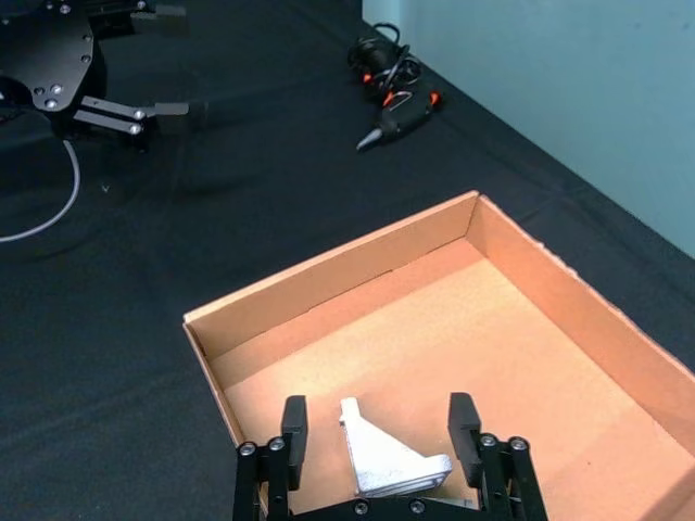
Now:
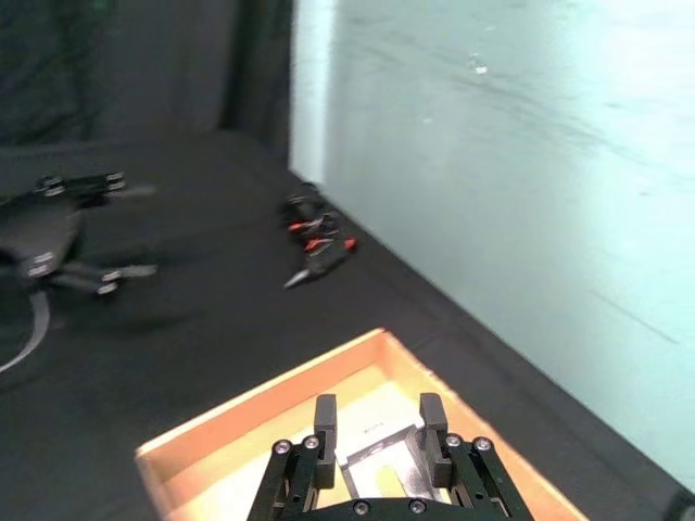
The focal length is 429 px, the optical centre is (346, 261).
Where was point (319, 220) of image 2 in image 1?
[395, 67]
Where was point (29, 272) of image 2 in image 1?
[46, 105]
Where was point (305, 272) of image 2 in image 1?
[380, 131]
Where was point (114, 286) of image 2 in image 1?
[146, 125]
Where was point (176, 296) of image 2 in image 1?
[231, 160]
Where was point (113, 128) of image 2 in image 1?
out of view
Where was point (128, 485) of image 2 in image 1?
[180, 357]
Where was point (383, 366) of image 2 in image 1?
[479, 238]
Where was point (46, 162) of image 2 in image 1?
hidden
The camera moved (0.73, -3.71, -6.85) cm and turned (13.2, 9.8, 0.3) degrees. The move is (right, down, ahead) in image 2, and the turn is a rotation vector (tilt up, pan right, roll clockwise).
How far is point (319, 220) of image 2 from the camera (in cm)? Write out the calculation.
Same point in image 1: (395, 67)
Lens distortion: small
With the camera's turn undone = (395, 67) rotated by (-13.2, -9.8, -0.3) degrees = (320, 177)
Shift in y = 177 − 220 = -43 px
Pixels from centre = 177 − 261 = -84 px
Depth = (focal length × move down − pixels from centre × move ahead) ÷ shift = (429 × (-3.71) − (-84) × (-6.85)) ÷ (-43) = (-1591.59 − 575.4) ÷ (-43) = -2166.99 ÷ (-43) = 50.4 cm
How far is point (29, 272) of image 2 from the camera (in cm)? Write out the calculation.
Same point in image 1: (46, 105)
Lens distortion: small
With the camera's turn undone = (46, 105) rotated by (-13.2, -9.8, -0.3) degrees = (-57, 198)
Shift in x = -57 − 29 = -86 px
Pixels from centre = -57 − 346 = -403 px
Depth = (focal length × move right − pixels from centre × move ahead) ÷ shift = (429 × 0.73 − (-403) × (-6.85)) ÷ (-86) = (313.17 − 2760.55) ÷ (-86) = -2447.38 ÷ (-86) = 28.5 cm
